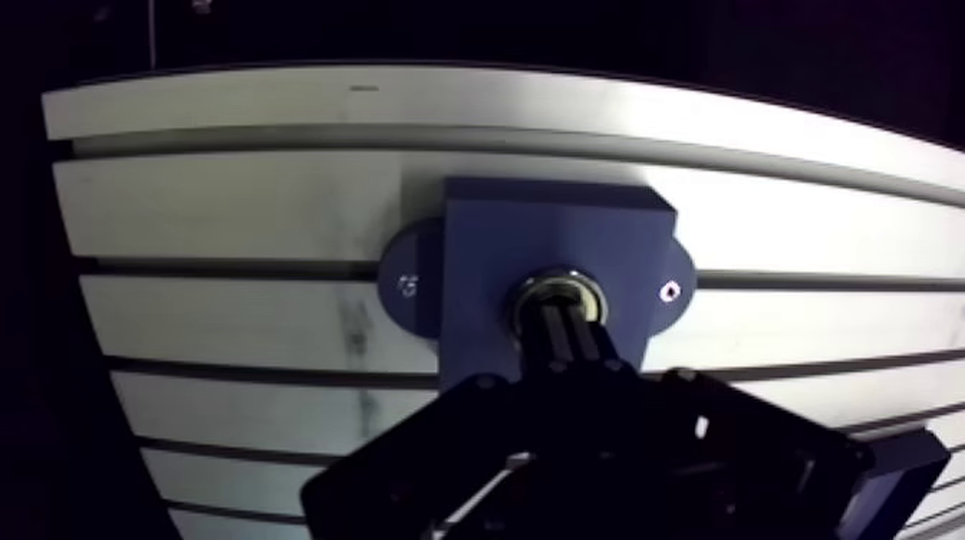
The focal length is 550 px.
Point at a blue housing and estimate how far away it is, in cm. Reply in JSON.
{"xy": [488, 237], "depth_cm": 16.9}
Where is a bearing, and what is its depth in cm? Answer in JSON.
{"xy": [589, 292], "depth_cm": 17.5}
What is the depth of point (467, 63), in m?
0.170
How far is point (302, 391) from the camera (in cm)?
22.5
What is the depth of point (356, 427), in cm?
23.5
